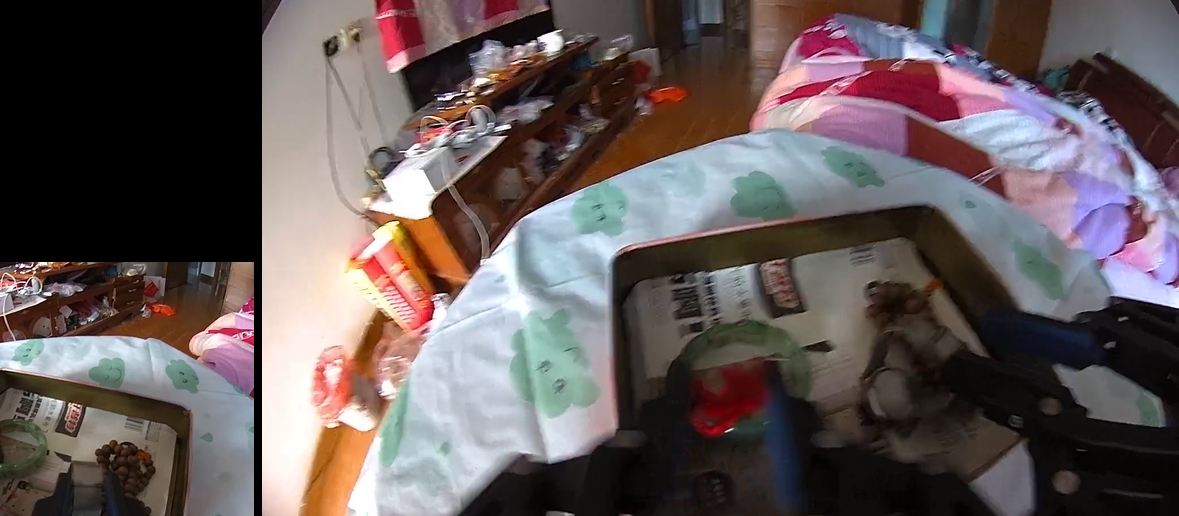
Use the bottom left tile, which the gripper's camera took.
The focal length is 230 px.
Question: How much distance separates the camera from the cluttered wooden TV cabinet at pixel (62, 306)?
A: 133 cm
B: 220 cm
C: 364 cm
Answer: A

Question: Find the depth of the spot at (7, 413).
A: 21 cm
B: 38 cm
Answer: A

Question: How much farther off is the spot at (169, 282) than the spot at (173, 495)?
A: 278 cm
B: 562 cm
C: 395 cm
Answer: A

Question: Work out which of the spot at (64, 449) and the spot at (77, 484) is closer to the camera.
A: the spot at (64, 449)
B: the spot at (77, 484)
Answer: B

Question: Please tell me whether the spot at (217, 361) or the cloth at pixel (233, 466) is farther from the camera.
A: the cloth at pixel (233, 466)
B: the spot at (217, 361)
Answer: B

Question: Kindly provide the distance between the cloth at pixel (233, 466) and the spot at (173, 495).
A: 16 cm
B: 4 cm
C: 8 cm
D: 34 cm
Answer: C

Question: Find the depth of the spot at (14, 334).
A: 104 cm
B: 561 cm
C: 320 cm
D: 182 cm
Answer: A

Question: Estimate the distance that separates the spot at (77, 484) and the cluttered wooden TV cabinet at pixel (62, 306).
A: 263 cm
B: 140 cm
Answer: B

